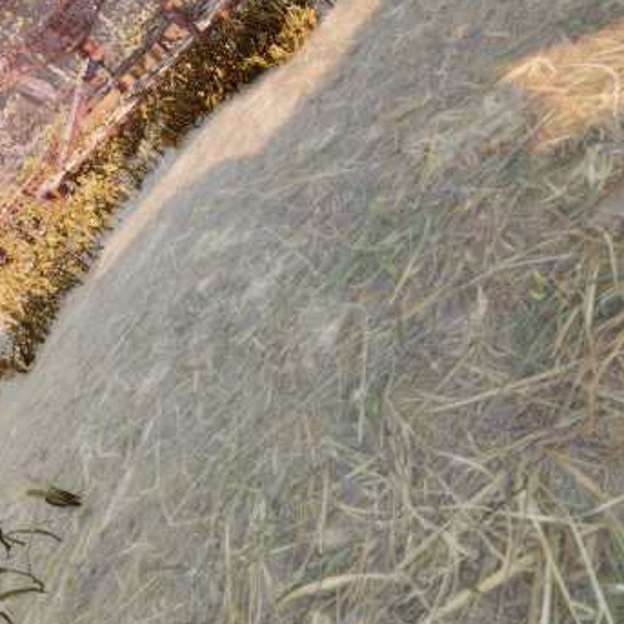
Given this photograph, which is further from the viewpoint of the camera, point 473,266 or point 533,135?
point 533,135

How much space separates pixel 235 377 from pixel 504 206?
152 cm

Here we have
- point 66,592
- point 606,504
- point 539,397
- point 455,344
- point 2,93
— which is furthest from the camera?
point 2,93

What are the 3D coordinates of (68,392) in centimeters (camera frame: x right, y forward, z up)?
(-195, 483, -62)

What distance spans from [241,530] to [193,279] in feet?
7.91

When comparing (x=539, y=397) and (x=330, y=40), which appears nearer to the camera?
(x=539, y=397)

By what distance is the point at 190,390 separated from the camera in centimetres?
320

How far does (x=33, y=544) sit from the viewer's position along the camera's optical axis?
11.2ft

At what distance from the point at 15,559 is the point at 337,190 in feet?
9.17

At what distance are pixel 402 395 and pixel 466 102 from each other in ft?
5.85

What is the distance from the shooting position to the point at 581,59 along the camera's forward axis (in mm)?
2503

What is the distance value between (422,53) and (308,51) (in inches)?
96.5

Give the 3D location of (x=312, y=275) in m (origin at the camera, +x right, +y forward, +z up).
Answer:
(0.01, 3.03, 0.20)

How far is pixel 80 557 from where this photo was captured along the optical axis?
9.63 ft

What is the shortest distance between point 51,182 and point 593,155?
580 inches

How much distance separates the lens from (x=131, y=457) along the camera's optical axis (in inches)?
126

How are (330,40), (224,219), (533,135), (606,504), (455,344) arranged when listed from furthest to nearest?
(330,40), (224,219), (533,135), (455,344), (606,504)

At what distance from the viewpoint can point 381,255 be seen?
2.67 m

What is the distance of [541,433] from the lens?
159 cm

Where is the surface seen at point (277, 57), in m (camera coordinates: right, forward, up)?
(-0.38, 6.29, 2.84)

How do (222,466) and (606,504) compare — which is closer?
(606,504)

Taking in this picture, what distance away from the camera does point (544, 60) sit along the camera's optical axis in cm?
271

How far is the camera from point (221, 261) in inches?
163
